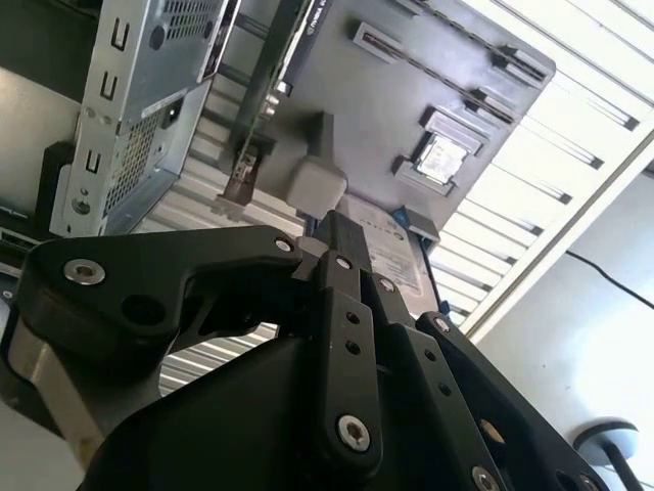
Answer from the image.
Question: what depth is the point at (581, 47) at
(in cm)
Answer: 31.5cm.

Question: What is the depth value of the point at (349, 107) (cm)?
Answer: 33.3cm.

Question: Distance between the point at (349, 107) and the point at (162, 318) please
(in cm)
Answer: 29.5cm.

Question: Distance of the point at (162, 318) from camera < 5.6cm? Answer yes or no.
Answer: No.

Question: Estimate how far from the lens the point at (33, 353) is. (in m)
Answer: 0.069m.

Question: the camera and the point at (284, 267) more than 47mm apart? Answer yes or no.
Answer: Yes.

